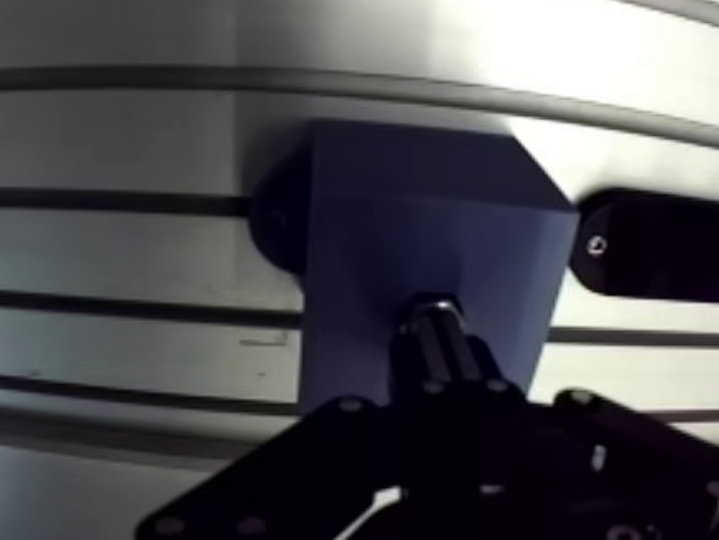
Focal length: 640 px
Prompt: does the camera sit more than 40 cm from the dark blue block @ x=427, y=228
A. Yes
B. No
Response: B.

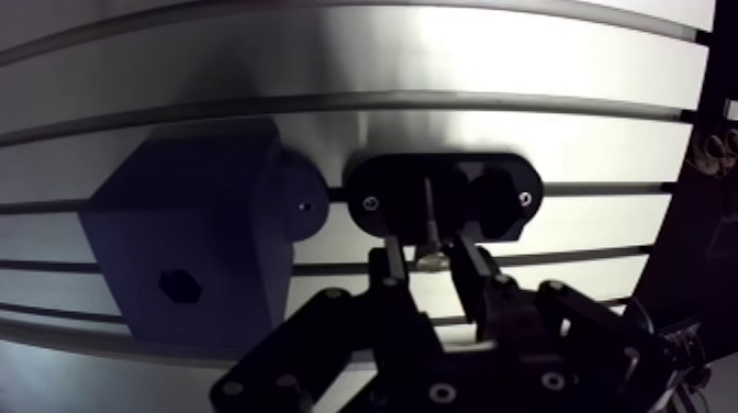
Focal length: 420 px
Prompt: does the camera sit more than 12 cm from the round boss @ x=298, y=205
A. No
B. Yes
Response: B.

